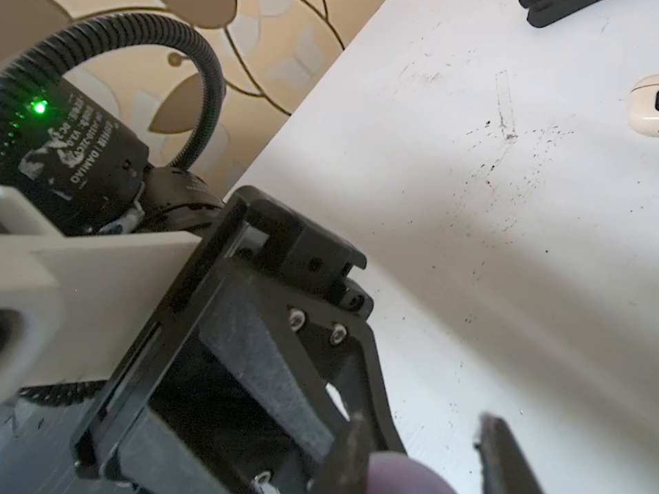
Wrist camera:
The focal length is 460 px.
Verify: point <229, 63> has smaller depth from the camera than the table at <640, 339>. Return a boolean.
False

For this photo, is point <587, 364> or point <342, 376> closer to the camera?
Point <342, 376>

how far apart the table at <640, 339> and point <611, 242>
Approx. 6.3 centimetres

In this image, which is closer: point <563, 232> or point <31, 452>?
Point <563, 232>

Estimate depth: point <611, 242>.
Approx. 28.0 centimetres

What is the Euclidean distance between point <587, 364> and point <31, 452>?
Approx. 62.0 centimetres

please estimate depth for point <414, 374>
Approx. 34.3 centimetres

